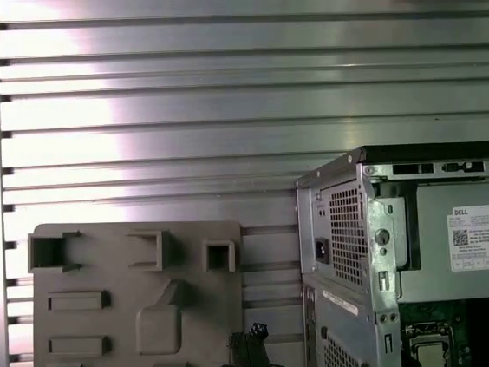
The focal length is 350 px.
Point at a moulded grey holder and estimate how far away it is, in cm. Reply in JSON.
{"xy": [153, 329], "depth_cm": 22.4}
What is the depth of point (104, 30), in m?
0.38
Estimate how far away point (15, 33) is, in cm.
37.1
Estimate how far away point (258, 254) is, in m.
0.37
